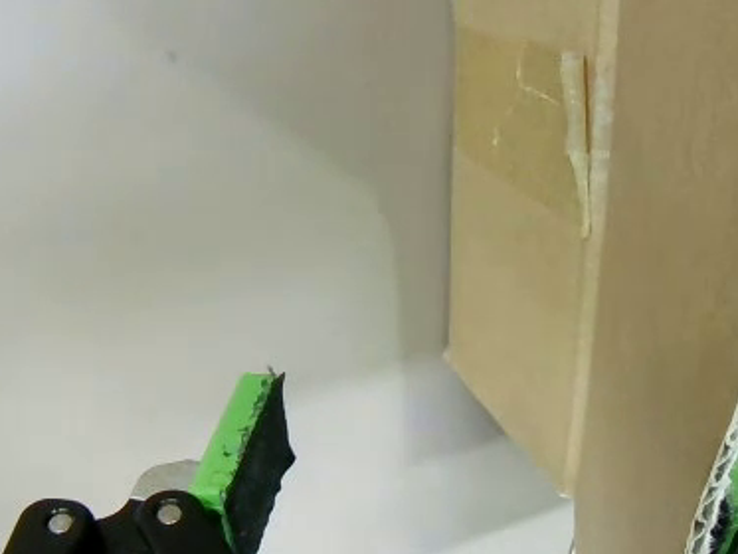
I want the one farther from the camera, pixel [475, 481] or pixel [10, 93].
Comparing pixel [10, 93] and pixel [475, 481], the more distant object is pixel [475, 481].

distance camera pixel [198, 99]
In this image, the depth of pixel [198, 99] is roughly 23.9 centimetres.

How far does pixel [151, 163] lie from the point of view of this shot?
Looking through the camera, pixel [151, 163] is about 24.3 centimetres away.

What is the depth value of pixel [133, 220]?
The z-distance from the camera to pixel [133, 220] is 24.8 centimetres.

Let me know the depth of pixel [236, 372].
From where the picture was taken, pixel [236, 372] is about 28.8 centimetres away.

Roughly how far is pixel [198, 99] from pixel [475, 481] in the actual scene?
The Euclidean distance from pixel [198, 99] to pixel [475, 481] measures 23.9 centimetres.

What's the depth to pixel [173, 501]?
Pixel [173, 501] lies at roughly 10.2 centimetres from the camera.

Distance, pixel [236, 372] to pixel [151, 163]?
The actual distance between pixel [236, 372] and pixel [151, 163] is close to 9.3 centimetres.

